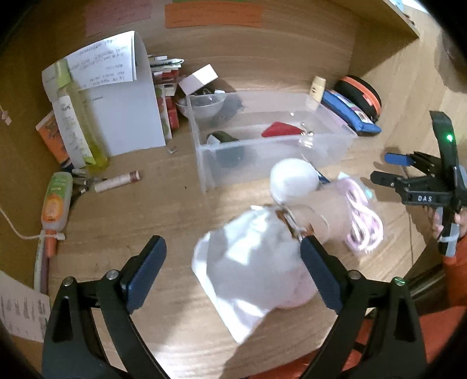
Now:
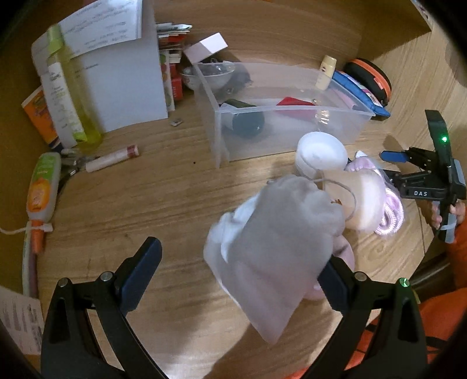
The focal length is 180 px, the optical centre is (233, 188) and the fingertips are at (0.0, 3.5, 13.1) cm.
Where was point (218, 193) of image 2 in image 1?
[204, 214]
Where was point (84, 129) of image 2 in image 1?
[92, 153]
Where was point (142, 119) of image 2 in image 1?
[142, 146]
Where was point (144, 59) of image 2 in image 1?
[141, 94]
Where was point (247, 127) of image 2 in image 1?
[229, 159]
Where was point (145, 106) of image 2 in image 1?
[144, 136]
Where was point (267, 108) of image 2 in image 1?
[246, 142]
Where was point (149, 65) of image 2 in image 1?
[146, 100]
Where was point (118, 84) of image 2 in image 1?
[121, 115]
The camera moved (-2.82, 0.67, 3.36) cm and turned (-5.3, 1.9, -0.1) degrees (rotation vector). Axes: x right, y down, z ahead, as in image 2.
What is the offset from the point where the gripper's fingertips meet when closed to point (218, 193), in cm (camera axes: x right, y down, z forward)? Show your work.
In image 1: (204, 214)
Lens distortion: small
Corrected for the turn = (204, 214) rotated by (5.3, -1.9, 0.1) degrees = (198, 197)
Parallax in x = 198 - 218 = -20 px
Pixels from centre = 198 - 233 = -35 px
Depth = (focal length × move right - pixels from centre × move ahead) / parallax = (180 × (-2.82) - (-35) × 3.36) / (-20) = (-507.6 - (-117.6)) / (-20) = -390 / (-20) = 19.5 cm
Right of the camera = (x - centre x) × depth / focal length = (218 - 233) × 19.5 / 180 = -1.6 cm
Down from the camera = (y - centre y) × depth / focal length = (193 - 188) × 19.5 / 180 = 0.5 cm
From the fingertips = (right, down, depth) - fingertips = (-1.6, 0.5, 19.5) - (0.0, 3.5, 13.1) = (-1.6, -3.0, 6.4) cm
Between the fingers? no
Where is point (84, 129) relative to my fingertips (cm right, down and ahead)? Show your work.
In image 1: (92, 153)
Lens distortion: too large to triangulate
Estimated depth ≈ 18.8 cm
Right of the camera ≈ -22.4 cm
Down from the camera ≈ -8.9 cm
From the fingertips = (right, down, depth) - fingertips = (-22.4, -8.9, 18.8) - (0.0, 3.5, 13.1) = (-22.4, -12.4, 5.7) cm
Between the fingers? no
